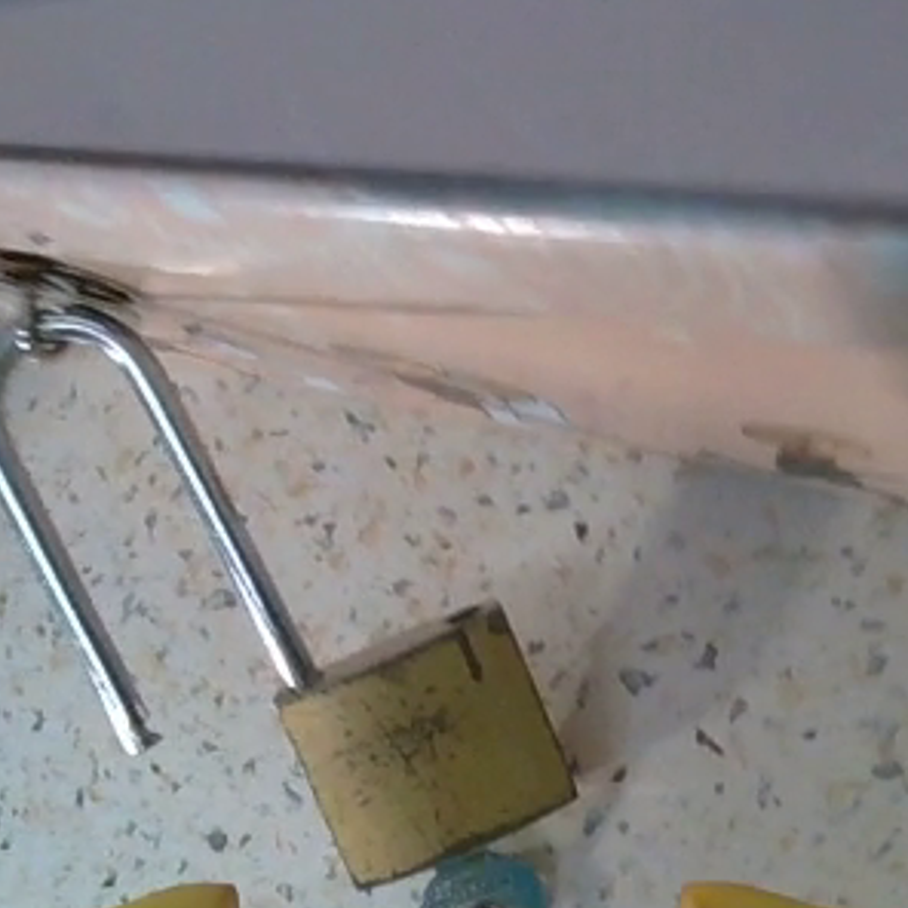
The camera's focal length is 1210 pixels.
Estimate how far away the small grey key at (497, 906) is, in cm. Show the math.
Physical size ≈ 1.6 cm
Edge pixels: (421, 906), (547, 906)
Size in pixels = 547 − 421 = 126 px
Depth = focal length × physical size / size in pixels = 1210 × 1.6 / 126 = 15.4 cm
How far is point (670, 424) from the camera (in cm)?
12.7
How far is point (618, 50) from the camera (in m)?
0.071
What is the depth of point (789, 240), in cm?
6.4
